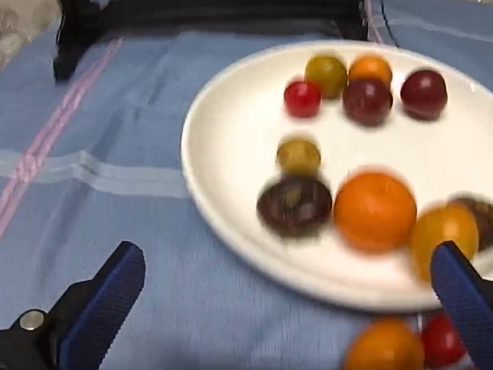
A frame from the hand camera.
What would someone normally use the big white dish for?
It is normally used for holding or serving food.
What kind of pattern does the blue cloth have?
It has pale white and pinkish stripes running across the blue fabric.
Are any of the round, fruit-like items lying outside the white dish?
Yes, a few are.
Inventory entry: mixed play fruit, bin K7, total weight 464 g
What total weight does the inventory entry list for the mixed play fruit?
464 g
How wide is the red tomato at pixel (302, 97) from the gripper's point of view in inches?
1.1 inches
